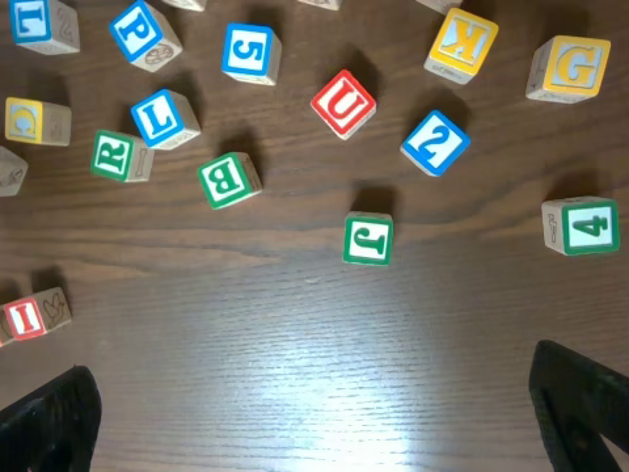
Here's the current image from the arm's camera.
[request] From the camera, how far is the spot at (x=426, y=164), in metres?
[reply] 0.259 m
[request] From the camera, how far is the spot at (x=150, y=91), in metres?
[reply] 0.308 m
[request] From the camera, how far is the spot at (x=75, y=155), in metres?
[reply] 0.323 m
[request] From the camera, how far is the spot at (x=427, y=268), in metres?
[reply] 0.300 m
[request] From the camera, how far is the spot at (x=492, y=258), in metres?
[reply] 0.294 m
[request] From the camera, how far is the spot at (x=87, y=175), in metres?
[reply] 0.325 m
